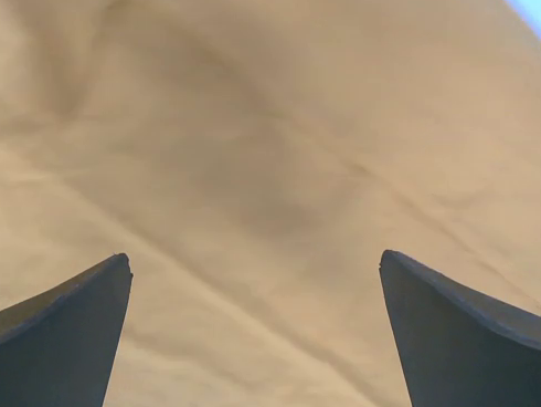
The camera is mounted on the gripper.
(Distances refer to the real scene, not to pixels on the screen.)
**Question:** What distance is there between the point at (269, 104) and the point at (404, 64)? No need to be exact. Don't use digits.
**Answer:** three inches

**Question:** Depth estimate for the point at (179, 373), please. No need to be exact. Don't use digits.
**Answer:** ten inches

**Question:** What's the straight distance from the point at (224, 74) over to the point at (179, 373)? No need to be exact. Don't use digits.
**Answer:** seven inches

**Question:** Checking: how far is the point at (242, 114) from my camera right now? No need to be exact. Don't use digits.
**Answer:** nine inches

